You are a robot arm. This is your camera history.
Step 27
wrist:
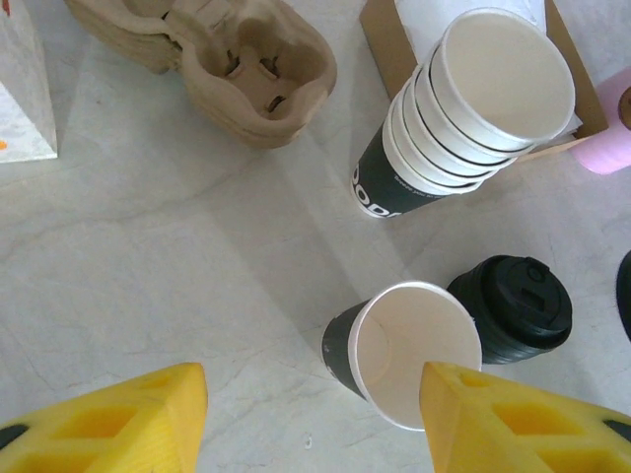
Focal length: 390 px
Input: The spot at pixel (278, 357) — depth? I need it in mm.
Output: 318
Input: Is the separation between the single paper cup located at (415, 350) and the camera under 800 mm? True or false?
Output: True.
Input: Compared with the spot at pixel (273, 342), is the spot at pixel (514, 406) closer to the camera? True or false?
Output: True.
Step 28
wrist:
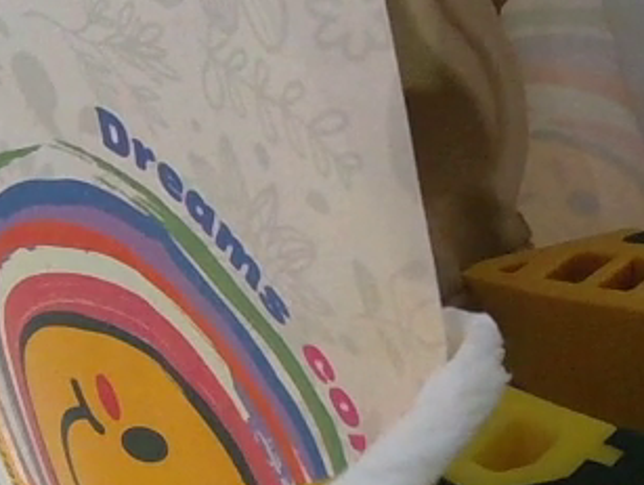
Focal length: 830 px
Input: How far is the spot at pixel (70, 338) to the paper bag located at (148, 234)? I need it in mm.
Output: 45
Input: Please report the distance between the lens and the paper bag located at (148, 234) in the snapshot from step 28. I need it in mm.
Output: 122
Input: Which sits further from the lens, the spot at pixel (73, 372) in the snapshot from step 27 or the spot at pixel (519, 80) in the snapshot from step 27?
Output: spot at pixel (73, 372) in the snapshot from step 27
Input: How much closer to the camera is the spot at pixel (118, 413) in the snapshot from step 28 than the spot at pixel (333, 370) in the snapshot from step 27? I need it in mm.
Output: 146
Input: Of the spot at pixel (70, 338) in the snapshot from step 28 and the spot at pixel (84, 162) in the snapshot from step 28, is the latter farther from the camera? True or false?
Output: False.
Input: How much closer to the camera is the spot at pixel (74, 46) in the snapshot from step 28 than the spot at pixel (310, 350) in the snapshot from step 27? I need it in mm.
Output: 205
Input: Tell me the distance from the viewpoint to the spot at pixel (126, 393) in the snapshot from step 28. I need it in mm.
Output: 146
